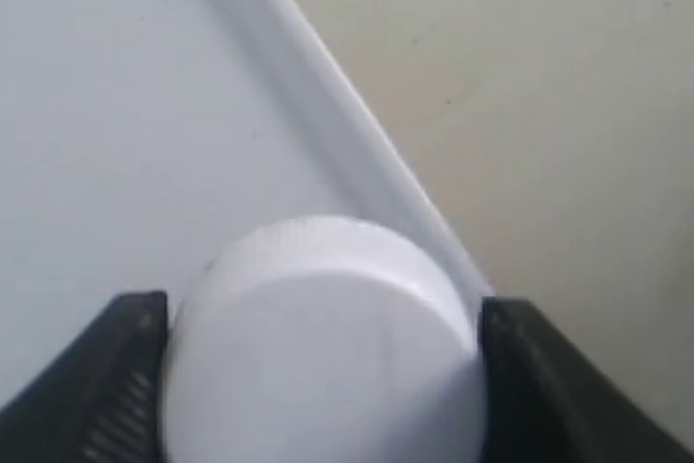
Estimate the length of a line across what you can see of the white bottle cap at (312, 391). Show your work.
Actual size ~ 3.6 cm
Endpoints: (163, 391), (483, 391)
Size in the image = 483 - 163 = 320 px
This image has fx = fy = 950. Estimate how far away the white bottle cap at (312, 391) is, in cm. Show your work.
Depth = focal length * actual size / size in the image = 950 * 3.6 / 320 = 10.7 cm
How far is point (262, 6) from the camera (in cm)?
26.2
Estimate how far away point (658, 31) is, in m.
0.26
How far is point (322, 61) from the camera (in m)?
0.26
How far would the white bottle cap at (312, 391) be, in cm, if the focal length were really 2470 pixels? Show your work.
Depth = focal length * actual size / size in the image = 2470 * 3.6 / 320 = 27.8 cm
